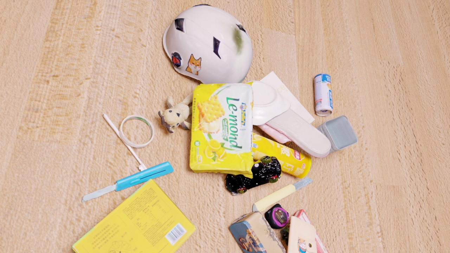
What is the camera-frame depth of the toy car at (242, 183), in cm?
84.6
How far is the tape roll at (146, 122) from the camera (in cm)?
80.5
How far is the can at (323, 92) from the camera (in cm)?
105.1
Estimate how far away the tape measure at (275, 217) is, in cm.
84.9
